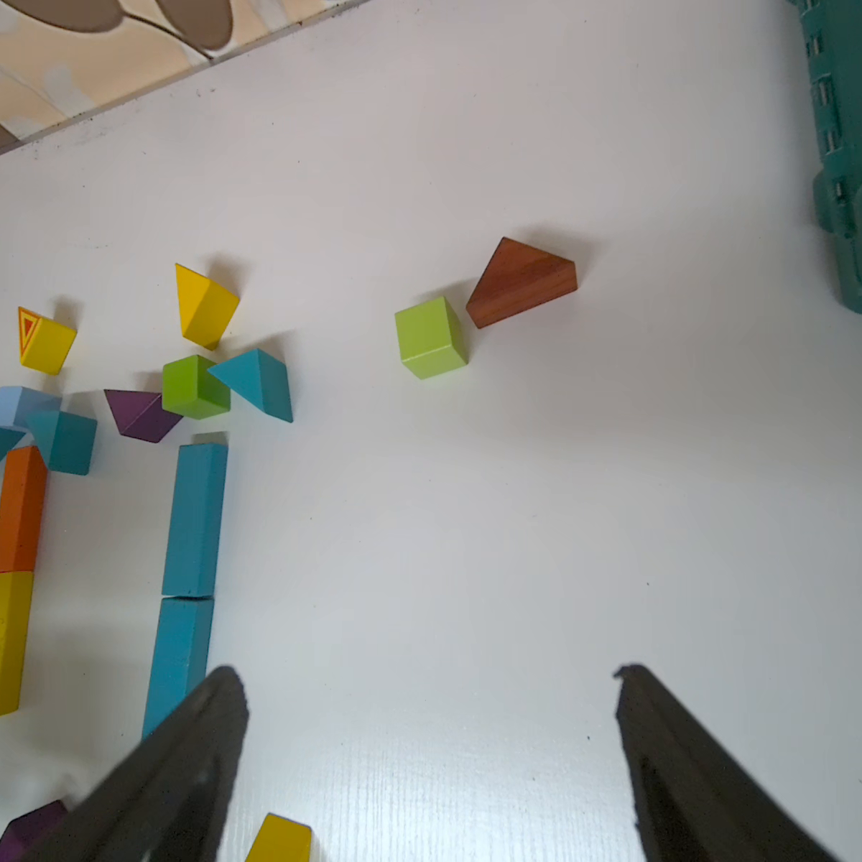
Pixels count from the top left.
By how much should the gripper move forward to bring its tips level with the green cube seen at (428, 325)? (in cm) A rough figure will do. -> Approximately 20 cm.
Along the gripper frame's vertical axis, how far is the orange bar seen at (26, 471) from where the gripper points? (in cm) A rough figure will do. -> 11 cm down.
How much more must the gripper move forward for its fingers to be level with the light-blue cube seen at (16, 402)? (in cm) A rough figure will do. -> Approximately 27 cm.
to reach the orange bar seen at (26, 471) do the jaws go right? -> No.
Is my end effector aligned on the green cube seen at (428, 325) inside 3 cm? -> Yes.
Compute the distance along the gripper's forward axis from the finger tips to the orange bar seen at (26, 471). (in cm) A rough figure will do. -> Approximately 25 cm.
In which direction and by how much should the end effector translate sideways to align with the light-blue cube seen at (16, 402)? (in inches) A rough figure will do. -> 12 in left.
